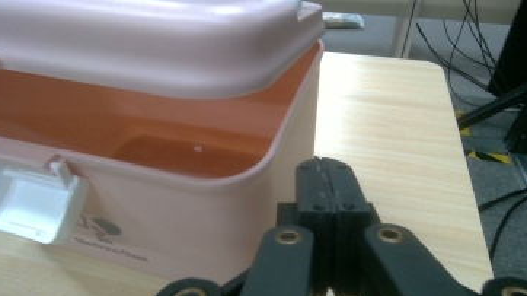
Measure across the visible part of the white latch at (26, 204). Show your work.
Physical size ≈ 3.9 cm
Opposite edges: (18, 234), (41, 152)
Apparent size = √((41 − 18)² + (234 − 152)²) = 85 px
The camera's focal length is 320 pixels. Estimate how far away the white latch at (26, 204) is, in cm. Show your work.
Distance from the camera = focal length × physical size ÷ apparent size = 320 × 3.9 ÷ 85 = 14.7 cm
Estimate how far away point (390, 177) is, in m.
0.302
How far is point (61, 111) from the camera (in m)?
0.261
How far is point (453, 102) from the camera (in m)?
1.444
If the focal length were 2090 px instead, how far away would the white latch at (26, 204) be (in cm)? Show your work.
Distance from the camera = focal length × physical size ÷ apparent size = 2090 × 3.9 ÷ 85 = 95.9 cm
